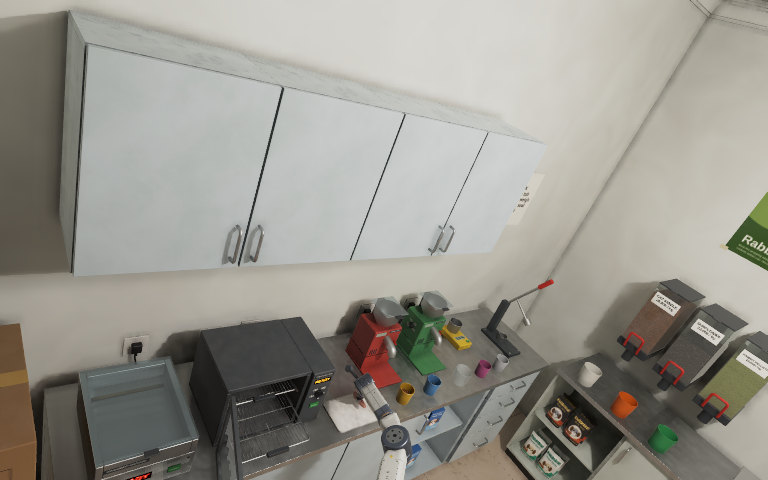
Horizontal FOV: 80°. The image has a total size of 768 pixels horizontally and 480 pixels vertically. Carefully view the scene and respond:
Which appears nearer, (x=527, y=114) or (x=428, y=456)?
(x=527, y=114)

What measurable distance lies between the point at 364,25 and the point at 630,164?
229.3 centimetres

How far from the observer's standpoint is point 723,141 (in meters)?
2.652

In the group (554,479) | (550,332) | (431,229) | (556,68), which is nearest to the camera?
(431,229)

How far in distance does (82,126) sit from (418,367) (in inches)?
73.28

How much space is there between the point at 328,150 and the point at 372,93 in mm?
325

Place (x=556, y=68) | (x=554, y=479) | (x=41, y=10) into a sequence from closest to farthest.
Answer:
(x=41, y=10), (x=556, y=68), (x=554, y=479)

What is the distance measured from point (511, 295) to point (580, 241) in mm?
630

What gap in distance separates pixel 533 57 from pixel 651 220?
154.2 centimetres

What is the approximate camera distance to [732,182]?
262.3 centimetres

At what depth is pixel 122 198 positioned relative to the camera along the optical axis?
108.5 cm

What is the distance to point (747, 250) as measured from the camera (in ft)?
8.447

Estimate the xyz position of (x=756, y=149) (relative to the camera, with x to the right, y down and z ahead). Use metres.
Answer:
(2.060, -0.500, 2.538)

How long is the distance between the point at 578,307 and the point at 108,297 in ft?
9.705

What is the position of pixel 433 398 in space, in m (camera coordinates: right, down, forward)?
(0.241, 0.771, 2.234)

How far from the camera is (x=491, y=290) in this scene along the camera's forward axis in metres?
3.101

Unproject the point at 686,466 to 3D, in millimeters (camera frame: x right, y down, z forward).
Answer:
(1623, 1216, 2464)

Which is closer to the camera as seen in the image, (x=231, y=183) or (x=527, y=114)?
(x=231, y=183)

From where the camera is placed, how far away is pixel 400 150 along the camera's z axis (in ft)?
4.926

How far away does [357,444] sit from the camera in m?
1.988

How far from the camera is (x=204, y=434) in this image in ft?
5.440

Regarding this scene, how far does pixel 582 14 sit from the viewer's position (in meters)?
2.081
